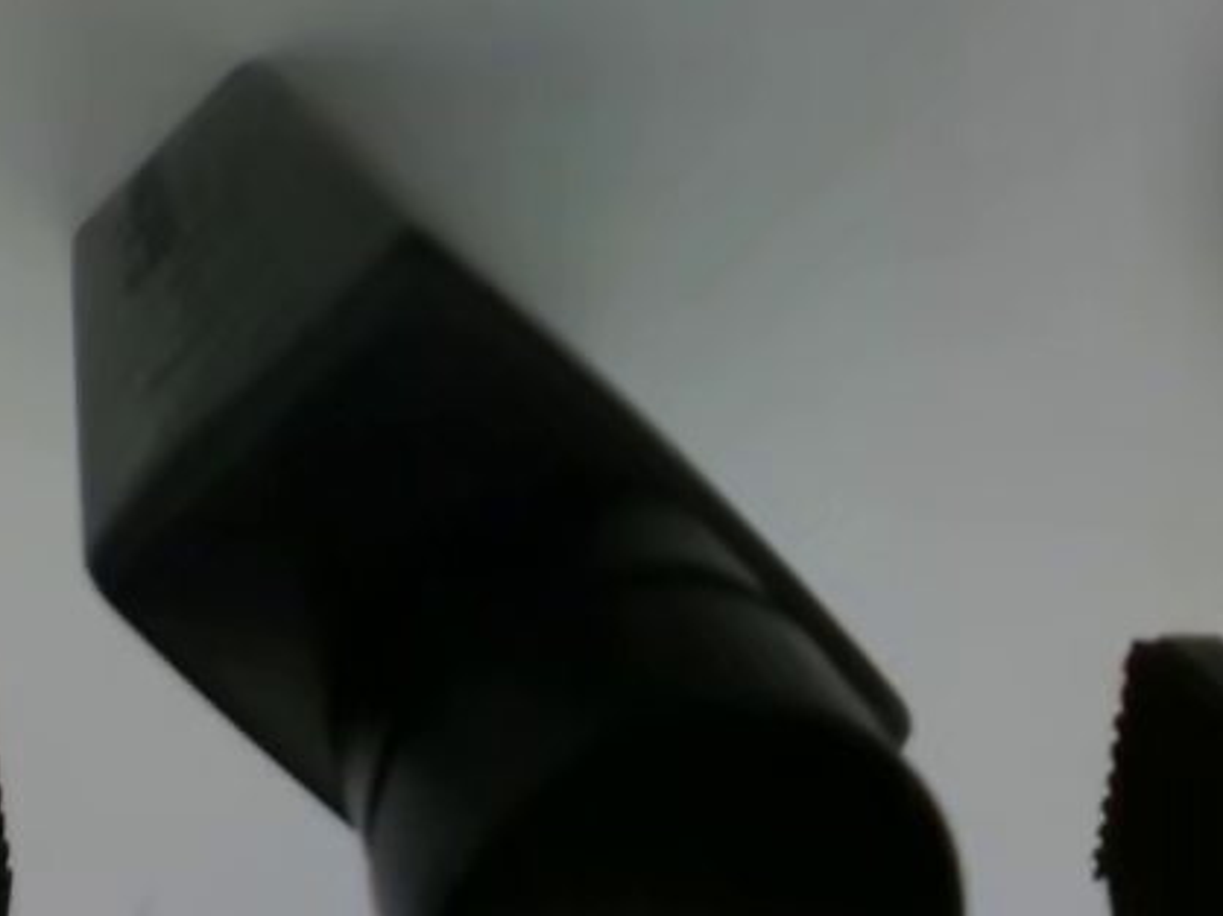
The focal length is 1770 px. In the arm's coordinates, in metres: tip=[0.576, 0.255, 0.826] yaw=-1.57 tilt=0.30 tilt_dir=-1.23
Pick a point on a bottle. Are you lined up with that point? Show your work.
Bottle: pixel (431, 557)
Spot straight below the gripper: (556, 707)
Gap right in the picture ≈ -0.007 m
Gap up in the picture ≈ 0.009 m
Picture right, in the arm's axes = (cos(yaw), sin(yaw)) = (cos(-1.57), sin(-1.57)) = (0.001, -1.000)
Picture up, in the arm's axes = (-sin(yaw), cos(yaw)) = (1.000, 0.001)
Move = gap right * picture right + gap up * picture up = -0.007 * (0.001, -1.000) + 0.009 * (1.000, 0.001) = (0.009, 0.007) m
Target = tip + move = (0.576, 0.255) + (0.009, 0.007) = (0.585, 0.262) m
Length of the move = sqrt(0.009^2 + 0.007^2) = 0.011 m
Lined up (within 0.02 m)? 0.011 < 0.02, so yes
